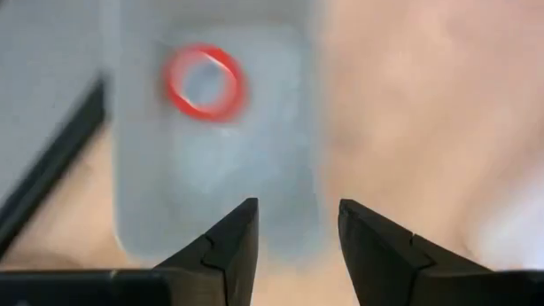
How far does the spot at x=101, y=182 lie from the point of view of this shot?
Depth: 10.1 inches.
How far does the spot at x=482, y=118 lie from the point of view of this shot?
Depth: 9.4 inches.
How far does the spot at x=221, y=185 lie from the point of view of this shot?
Depth: 9.8 inches.
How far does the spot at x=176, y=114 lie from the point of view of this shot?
Depth: 9.8 inches.
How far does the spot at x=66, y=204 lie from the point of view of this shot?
Depth: 10.2 inches.
